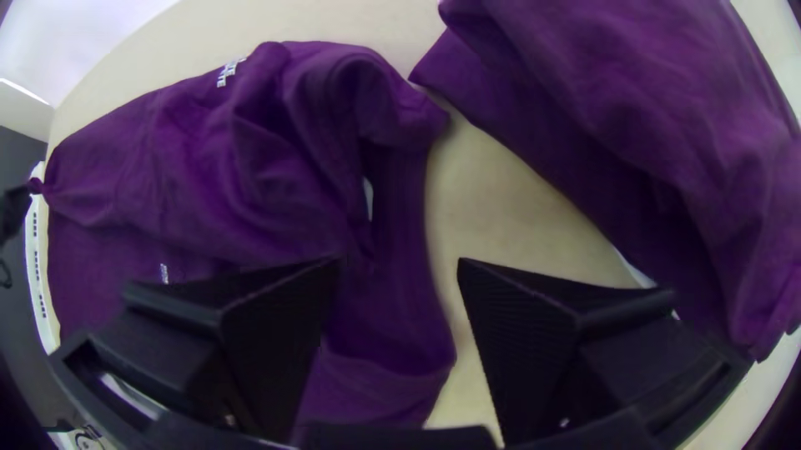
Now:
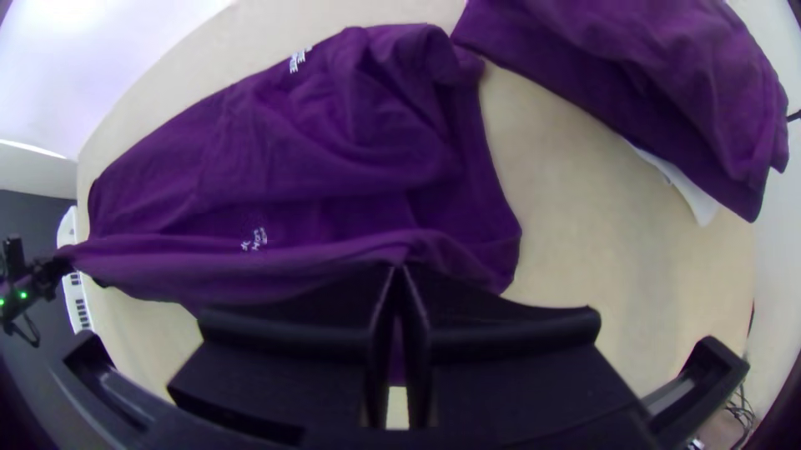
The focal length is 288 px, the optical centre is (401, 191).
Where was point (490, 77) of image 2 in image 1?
[455, 136]
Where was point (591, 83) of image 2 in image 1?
[594, 179]
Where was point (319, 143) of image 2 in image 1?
[215, 192]
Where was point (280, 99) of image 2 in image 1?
[196, 120]
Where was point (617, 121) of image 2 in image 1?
[615, 233]
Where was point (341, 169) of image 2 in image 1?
[230, 233]
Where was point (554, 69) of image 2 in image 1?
[547, 148]
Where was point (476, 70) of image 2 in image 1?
[432, 128]
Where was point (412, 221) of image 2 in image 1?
hidden
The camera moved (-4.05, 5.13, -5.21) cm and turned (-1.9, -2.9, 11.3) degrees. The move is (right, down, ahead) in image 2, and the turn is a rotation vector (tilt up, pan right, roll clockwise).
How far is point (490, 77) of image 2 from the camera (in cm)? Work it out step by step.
In image 1: (455, 136)
Lens distortion: too large to triangulate
Estimated depth: about 21.8 cm
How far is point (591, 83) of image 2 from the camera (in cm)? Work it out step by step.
In image 1: (594, 179)
Lens distortion: too large to triangulate
Estimated depth: about 17.1 cm
